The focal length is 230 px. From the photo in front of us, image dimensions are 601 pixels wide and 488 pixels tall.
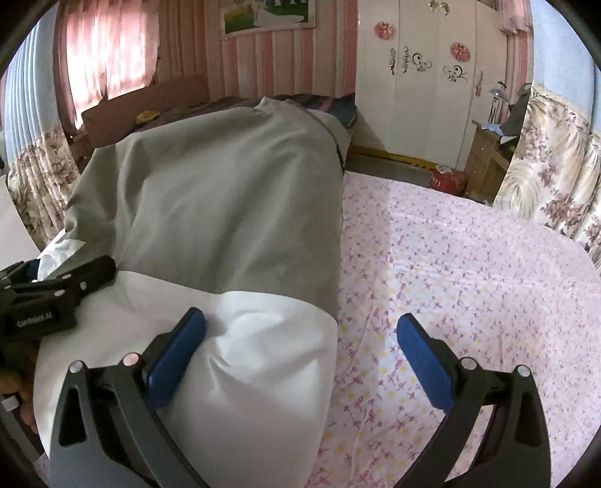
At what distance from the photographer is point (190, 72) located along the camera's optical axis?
2342 millimetres

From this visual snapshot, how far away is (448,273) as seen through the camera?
178 mm

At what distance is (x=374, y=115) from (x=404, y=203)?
2.232 meters

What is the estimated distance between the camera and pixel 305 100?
81.06 inches

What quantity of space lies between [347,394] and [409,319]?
6.0 cm

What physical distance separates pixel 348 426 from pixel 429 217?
0.233 m

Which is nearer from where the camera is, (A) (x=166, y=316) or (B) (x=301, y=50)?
(A) (x=166, y=316)

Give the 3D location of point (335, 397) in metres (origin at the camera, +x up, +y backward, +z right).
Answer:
(-0.088, -0.113, 0.020)

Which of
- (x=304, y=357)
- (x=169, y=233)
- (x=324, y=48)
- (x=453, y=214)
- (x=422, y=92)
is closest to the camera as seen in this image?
(x=304, y=357)

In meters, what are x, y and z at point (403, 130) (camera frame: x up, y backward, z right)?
(1.192, -1.982, 1.040)

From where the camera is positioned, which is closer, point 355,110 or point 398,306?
point 398,306

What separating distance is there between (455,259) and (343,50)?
298.3cm

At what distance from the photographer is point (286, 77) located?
2.408 metres

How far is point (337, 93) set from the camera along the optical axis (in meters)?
2.416

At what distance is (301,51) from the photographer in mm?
2115

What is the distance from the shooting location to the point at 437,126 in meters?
1.821

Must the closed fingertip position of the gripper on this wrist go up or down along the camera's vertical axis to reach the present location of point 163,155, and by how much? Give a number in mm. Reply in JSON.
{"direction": "up", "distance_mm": 117}

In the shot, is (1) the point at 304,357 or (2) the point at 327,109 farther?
(2) the point at 327,109

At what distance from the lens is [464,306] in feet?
0.500

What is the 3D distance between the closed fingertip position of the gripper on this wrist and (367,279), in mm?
72

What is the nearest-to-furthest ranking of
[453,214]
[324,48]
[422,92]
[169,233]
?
[169,233] < [453,214] < [422,92] < [324,48]

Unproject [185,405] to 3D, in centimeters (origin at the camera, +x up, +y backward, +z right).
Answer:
(-6.6, -7.0, -4.8)

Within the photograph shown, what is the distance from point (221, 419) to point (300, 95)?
3.024 meters

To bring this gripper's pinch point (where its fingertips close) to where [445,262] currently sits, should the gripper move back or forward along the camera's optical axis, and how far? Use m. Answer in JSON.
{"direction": "forward", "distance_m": 0.059}

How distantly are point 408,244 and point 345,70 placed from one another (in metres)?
2.931

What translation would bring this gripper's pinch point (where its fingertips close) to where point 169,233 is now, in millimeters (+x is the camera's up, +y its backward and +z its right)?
(45, -4, -87)

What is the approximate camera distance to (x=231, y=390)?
0.078 meters
